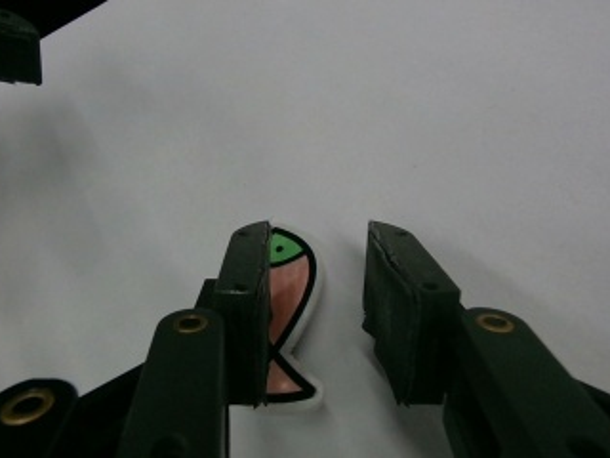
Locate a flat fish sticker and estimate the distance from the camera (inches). [290, 294], 4.5 inches
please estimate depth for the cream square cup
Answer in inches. I can't see the cream square cup here.
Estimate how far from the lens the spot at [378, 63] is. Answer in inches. Approx. 6.3 inches.
